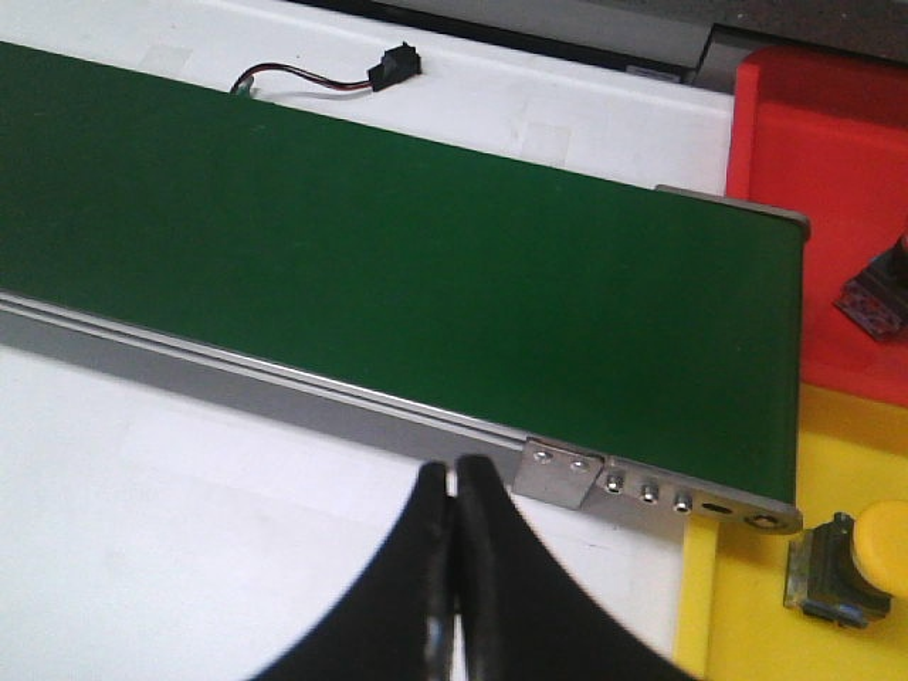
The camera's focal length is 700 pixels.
Of the two sideways gaps around the yellow tray seen at (x=739, y=634), is the gap to the left border the larger one?
yes

Suppose two copies of the yellow button seen at (x=881, y=528) slid sideways at the same speed in opposite directions. Which way, left or right, is the one that exits the photo first going?
right

If the picture stays fixed, which way must the frame move to put the yellow tray seen at (x=739, y=634) in the centre, left or right?
right

